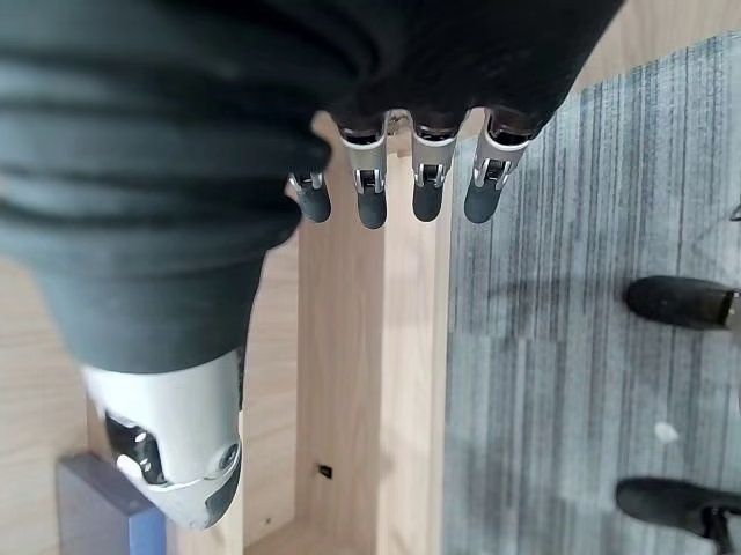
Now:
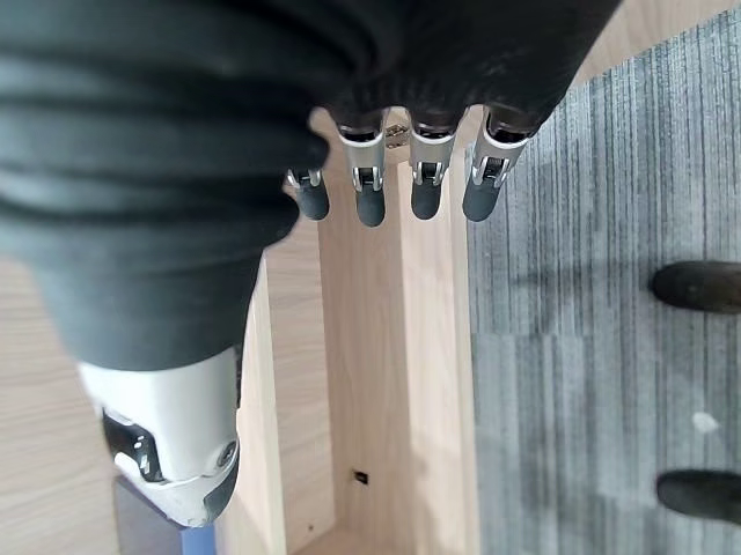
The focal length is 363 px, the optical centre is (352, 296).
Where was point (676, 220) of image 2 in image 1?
[653, 235]
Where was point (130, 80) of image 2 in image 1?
on the gripper
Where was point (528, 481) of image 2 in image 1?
[492, 482]
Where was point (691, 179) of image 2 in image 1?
[670, 197]
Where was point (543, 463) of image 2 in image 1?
[509, 464]
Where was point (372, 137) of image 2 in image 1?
on the gripper
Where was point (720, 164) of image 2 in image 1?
[699, 185]
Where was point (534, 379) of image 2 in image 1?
[505, 381]
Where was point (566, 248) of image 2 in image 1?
[547, 254]
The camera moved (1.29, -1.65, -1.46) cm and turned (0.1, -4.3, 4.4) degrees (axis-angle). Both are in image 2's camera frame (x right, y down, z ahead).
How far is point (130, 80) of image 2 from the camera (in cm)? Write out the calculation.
Same point in image 1: it moves with the camera, so can't triangulate
Estimated depth ~ 3.7 cm
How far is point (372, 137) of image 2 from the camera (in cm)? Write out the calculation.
Same point in image 1: it moves with the camera, so can't triangulate
Estimated depth ~ 13.0 cm
